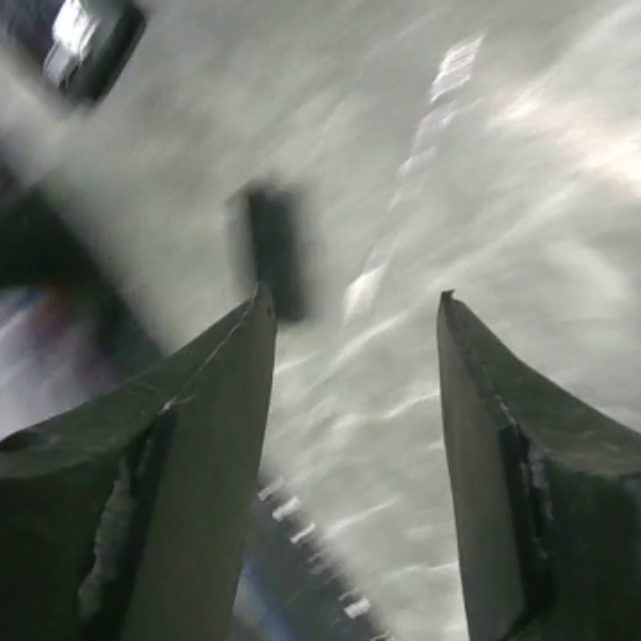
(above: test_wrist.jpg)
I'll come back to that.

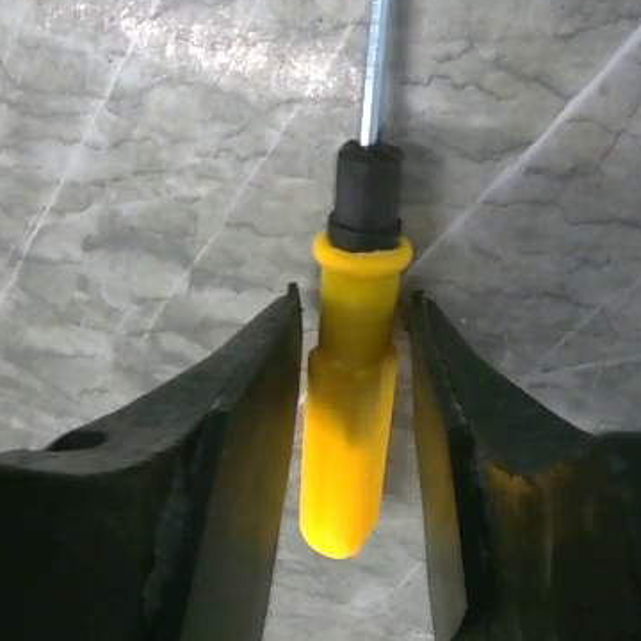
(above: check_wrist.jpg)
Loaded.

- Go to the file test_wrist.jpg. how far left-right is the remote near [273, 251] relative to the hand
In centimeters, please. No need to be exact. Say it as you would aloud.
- left by four centimetres
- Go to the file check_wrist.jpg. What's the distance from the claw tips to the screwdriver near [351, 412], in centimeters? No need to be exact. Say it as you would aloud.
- two centimetres
